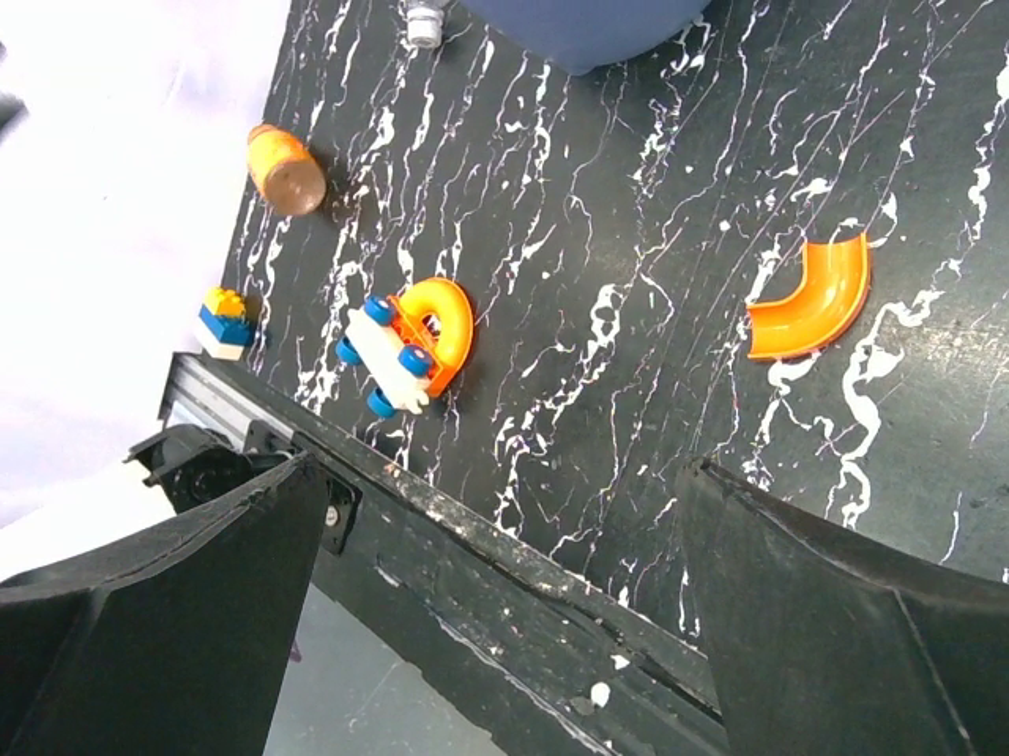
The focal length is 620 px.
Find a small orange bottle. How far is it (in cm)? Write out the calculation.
Pixel: (289, 177)
Endpoints: (252, 129), (313, 210)
Size in pixels = √((313 − 252)² + (210 − 129)²) = 101 px
Real size ≈ 10.3 cm
Depth = focal length × real size ÷ size in pixels = 620 × 10.3 ÷ 101 = 63.2 cm
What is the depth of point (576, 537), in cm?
43.9
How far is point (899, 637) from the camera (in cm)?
5.8
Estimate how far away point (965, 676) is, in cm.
5.2
